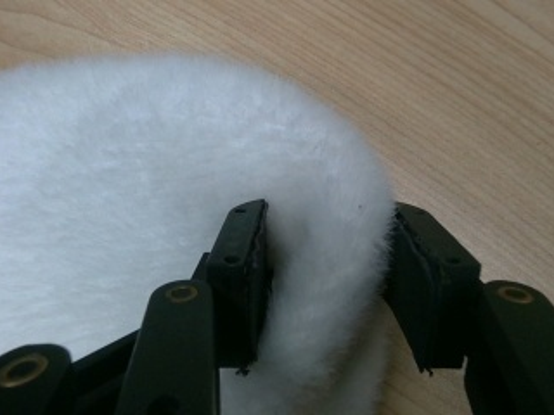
(1) I'd like the distance from the camera to the white beanie at (x=101, y=173). A rough figure will do.
Solution: 0.11 meters
(2) Quick sanity check: pixel (x=265, y=320) more than 0.15 meters out from the camera?
Solution: No
(3) Could you figure out which of pixel (x=407, y=248) and pixel (x=227, y=94) is farther away?
Solution: Pixel (x=227, y=94)
(4) How far is pixel (x=385, y=372) from me, looking through this camera? A rough figure will do.
Solution: 0.10 meters
(5) Give the depth of pixel (x=217, y=177) relative to the camera. A rough figure will do.
Solution: 0.10 meters
